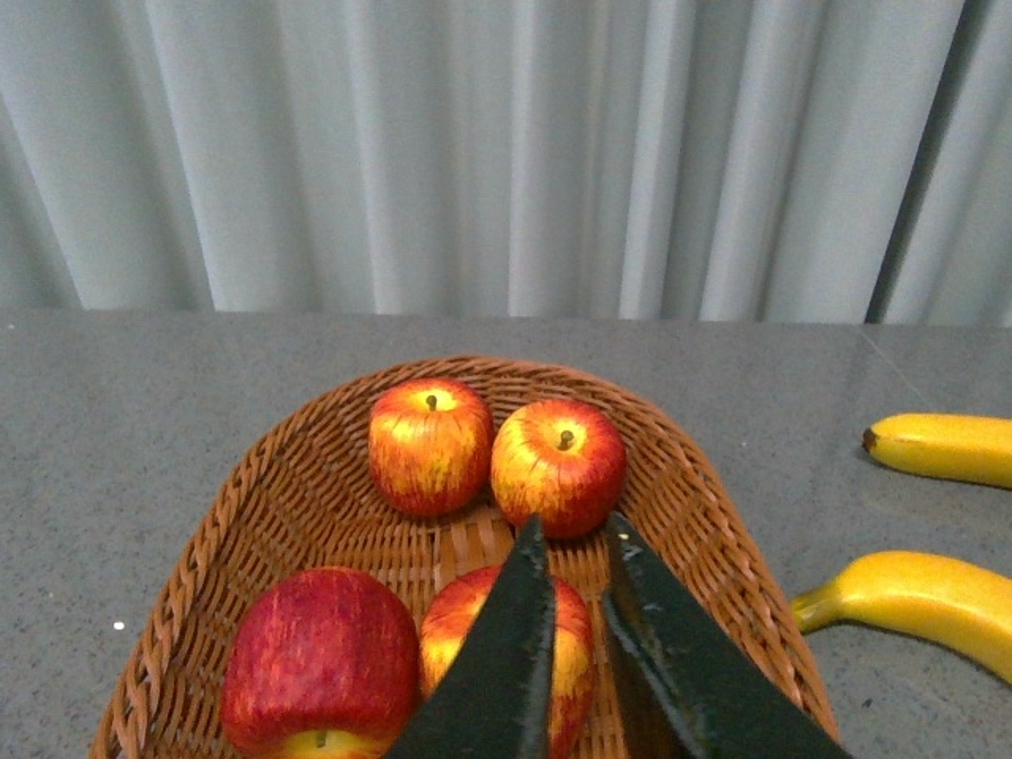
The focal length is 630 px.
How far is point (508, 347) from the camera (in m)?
0.582
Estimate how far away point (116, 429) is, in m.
0.464
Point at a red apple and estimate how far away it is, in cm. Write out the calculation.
Pixel: (430, 426)
Endpoints: (430, 380), (430, 516)
Span in pixels = 516 − 380 = 136 px
True span ≈ 7.6 cm
Depth = focal length × true span ÷ span in pixels = 630 × 7.6 ÷ 136 = 35.2 cm
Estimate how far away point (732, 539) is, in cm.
27.0
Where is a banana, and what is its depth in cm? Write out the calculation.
Pixel: (951, 446)
Endpoints: (935, 476), (942, 415)
Span in pixels = √((942 − 935)² + (476 − 415)²) = 61 px
True span ≈ 4.0 cm
Depth = focal length × true span ÷ span in pixels = 630 × 4.0 ÷ 61 = 41.3 cm
